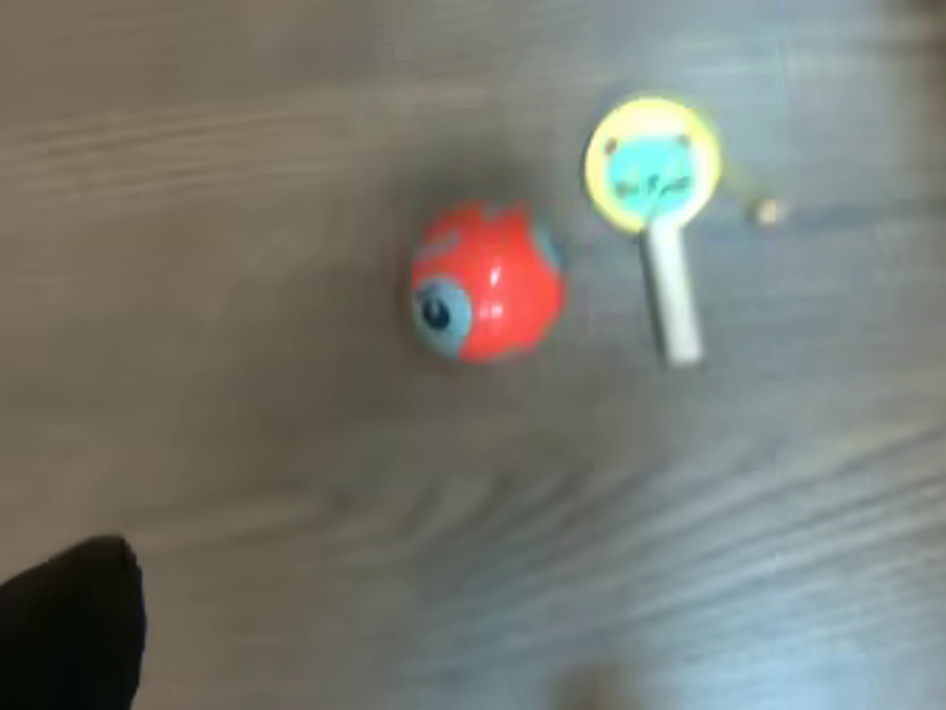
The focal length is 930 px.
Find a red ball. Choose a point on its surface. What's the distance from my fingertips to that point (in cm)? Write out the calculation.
Where the fingertips would meet: pixel (590, 584), depth ≈ 9.5 cm
Red ball: pixel (490, 288), depth ≈ 31.6 cm
Ahead = object depth - fingertip depth = 31.6 - 9.5 = 22.1 cm
Right of the fingertips ≈ -3.7 cm
Down from the fingertips ≈ -2.3 cm
Straight-line distance = √(ahead² + right² + down²) = √(22.1² + (-3.7)² + (-2.3)²) = 22.5 cm
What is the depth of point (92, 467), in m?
0.375
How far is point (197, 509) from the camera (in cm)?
37.7
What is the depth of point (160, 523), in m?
0.377
